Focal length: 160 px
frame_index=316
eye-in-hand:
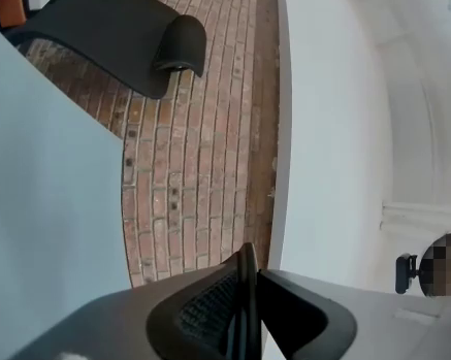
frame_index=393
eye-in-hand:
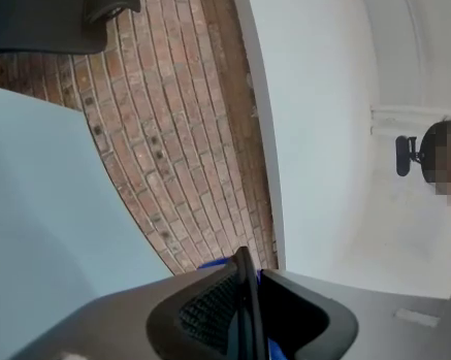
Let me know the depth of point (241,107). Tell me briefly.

I'd estimate 27.4 inches.

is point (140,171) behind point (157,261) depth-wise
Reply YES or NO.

NO.

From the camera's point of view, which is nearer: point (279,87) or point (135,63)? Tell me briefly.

Point (135,63) is closer.

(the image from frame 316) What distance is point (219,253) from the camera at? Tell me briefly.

It's about 27.2 inches away.

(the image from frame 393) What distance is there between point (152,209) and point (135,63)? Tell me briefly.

Close to 22.4 inches.

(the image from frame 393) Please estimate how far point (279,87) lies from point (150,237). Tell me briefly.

Around 33.8 inches.

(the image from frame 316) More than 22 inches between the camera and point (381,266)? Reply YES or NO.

YES.

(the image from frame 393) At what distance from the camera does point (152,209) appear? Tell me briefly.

About 25.1 inches from the camera.

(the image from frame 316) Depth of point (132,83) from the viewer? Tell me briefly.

Roughly 15.2 inches.

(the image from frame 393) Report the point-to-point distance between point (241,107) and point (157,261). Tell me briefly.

Just about 32.7 inches.

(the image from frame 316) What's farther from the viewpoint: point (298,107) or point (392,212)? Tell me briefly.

Point (392,212) is the farther one.

